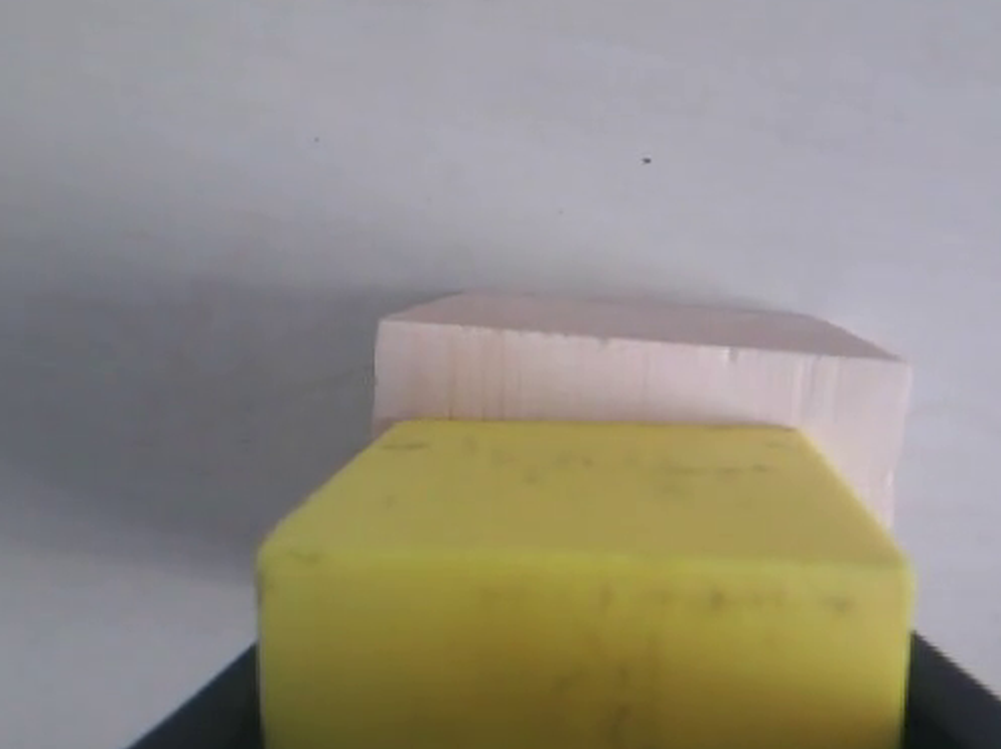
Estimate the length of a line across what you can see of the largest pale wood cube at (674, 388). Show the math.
Real size ≈ 8.0 cm
Opposite edges: (379, 337), (903, 429)
Size in the image = √((903 - 379)² + (429 - 337)²) = 532 px
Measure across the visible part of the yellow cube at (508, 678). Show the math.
Real size ≈ 5.7 cm
Opposite edges: (262, 678), (905, 678)
Size in the image = 905 - 262 = 643 px
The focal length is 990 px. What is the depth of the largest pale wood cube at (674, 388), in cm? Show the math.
Depth = focal length × real size / size in the image = 990 × 8.0 / 532 = 14.9 cm
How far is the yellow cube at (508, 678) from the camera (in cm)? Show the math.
Depth = focal length × real size / size in the image = 990 × 5.7 / 643 = 8.8 cm
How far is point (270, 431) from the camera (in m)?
0.24
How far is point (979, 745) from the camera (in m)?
0.08
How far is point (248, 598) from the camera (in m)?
0.25
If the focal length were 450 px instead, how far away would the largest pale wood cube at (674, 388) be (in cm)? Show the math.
Depth = focal length × real size / size in the image = 450 × 8.0 / 532 = 6.8 cm
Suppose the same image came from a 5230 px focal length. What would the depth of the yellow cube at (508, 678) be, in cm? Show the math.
Depth = focal length × real size / size in the image = 5230 × 5.7 / 643 = 46.4 cm
